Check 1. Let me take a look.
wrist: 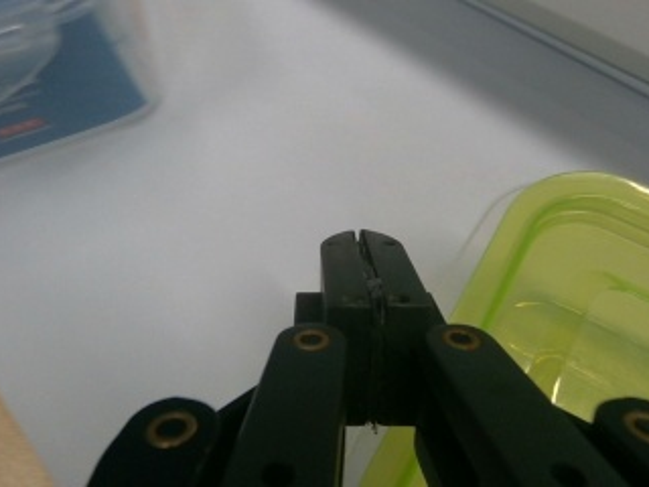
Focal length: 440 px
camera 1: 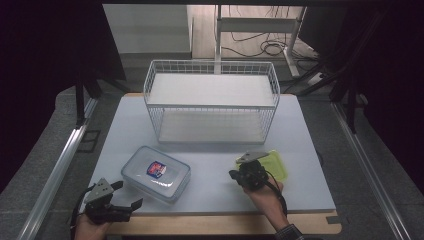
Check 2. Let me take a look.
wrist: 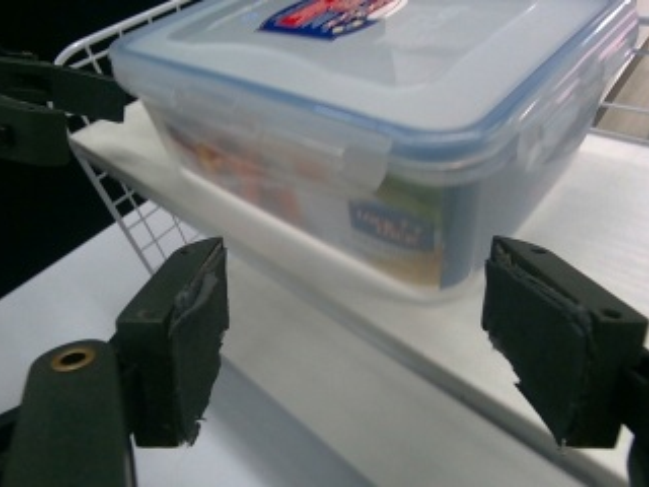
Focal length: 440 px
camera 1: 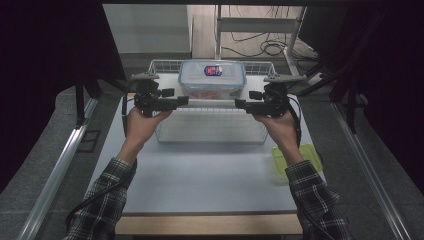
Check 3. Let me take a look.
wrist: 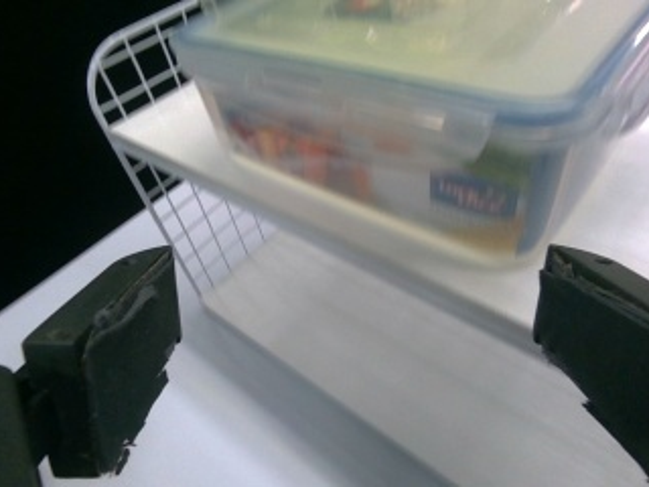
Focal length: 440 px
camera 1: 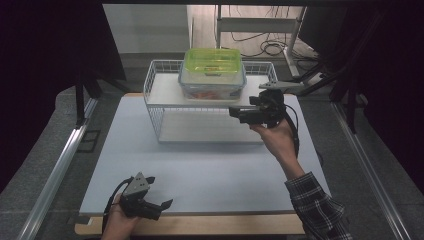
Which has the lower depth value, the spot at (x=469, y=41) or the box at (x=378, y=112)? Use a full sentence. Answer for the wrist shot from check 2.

For the spot at (x=469, y=41) versus the box at (x=378, y=112), closer to the camera is the box at (x=378, y=112).

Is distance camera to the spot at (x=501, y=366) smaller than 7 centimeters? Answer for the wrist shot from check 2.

Nope.

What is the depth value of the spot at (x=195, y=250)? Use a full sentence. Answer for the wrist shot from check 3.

Looking through the camera, the spot at (x=195, y=250) is about 48.8 centimeters away.

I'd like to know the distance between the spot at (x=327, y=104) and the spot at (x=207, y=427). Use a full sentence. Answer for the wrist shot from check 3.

Measured in 3D, the distance from the spot at (x=327, y=104) to the spot at (x=207, y=427) is 29.4 centimeters.

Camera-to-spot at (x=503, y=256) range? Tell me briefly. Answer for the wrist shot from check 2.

The spot at (x=503, y=256) sits 9.5 centimeters from the camera.

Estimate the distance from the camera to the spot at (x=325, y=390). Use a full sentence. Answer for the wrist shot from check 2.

The spot at (x=325, y=390) lies at roughly 33.9 centimeters from the camera.

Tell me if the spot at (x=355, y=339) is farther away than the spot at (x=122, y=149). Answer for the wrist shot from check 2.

Yep.

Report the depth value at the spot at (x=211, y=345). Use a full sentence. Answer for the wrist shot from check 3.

The camera sees the spot at (x=211, y=345) at a depth of 41.0 centimeters.

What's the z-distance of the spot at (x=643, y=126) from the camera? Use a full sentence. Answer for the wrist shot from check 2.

The spot at (x=643, y=126) appears at a camera distance of 155.2 centimeters.

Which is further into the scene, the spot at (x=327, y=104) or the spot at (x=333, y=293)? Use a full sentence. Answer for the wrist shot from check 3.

Between the spot at (x=327, y=104) and the spot at (x=333, y=293), the one lying at greater depth is the spot at (x=333, y=293).

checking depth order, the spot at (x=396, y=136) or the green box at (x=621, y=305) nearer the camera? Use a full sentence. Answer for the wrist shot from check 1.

The nearer to the camera, of the spot at (x=396, y=136) and the green box at (x=621, y=305), is the green box at (x=621, y=305).

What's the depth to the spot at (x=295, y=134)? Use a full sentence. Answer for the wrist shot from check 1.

Looking through the camera, the spot at (x=295, y=134) is about 18.5 centimeters away.

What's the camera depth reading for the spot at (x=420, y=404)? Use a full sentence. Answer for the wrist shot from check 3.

The distance between the lens and the spot at (x=420, y=404) is 32.2 centimeters.

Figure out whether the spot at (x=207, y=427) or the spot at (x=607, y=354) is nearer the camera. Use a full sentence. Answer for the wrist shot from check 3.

Of the spot at (x=607, y=354) and the spot at (x=207, y=427), the lower depth value goes to the spot at (x=607, y=354).

